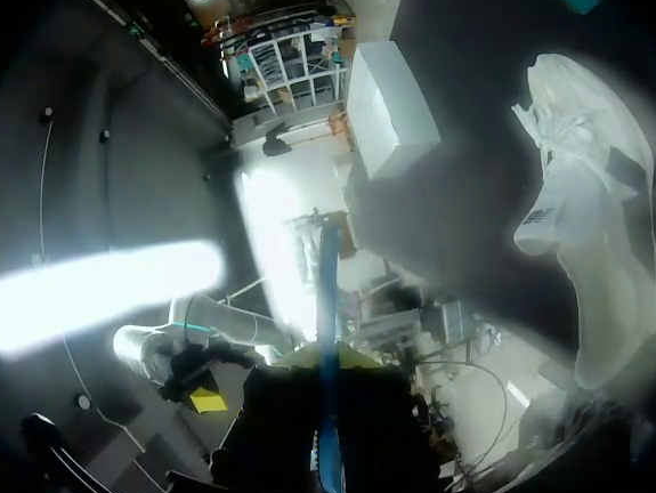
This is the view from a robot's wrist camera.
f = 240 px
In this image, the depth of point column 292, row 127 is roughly 4.57 m.
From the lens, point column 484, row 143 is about 0.30 m away.
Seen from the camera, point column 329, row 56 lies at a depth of 2.63 m.
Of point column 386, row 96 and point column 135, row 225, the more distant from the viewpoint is point column 135, row 225.
